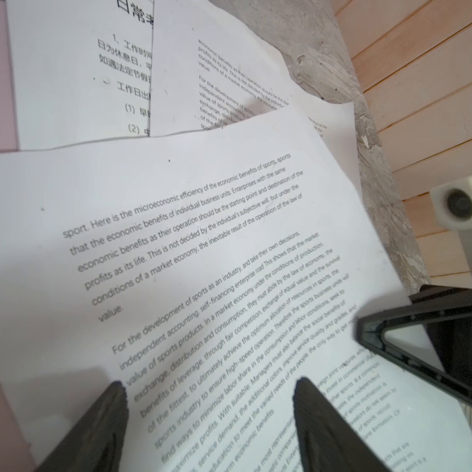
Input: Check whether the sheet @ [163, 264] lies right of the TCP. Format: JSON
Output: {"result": false}
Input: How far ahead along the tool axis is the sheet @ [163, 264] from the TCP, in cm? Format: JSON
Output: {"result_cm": 4.2}
